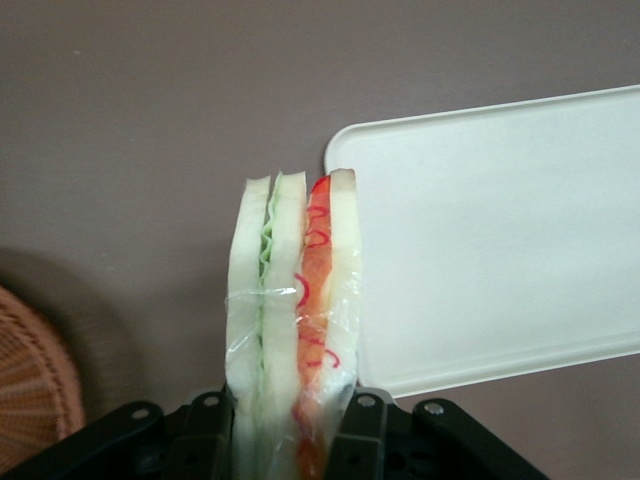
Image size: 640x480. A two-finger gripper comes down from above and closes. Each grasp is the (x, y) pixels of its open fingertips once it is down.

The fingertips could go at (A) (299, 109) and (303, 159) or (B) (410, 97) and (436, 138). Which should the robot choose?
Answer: B

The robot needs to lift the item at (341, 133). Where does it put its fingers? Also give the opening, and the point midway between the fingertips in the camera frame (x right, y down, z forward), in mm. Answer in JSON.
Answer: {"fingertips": [[424, 103], [433, 131]], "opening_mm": 28, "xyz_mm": [102, -122, 369]}

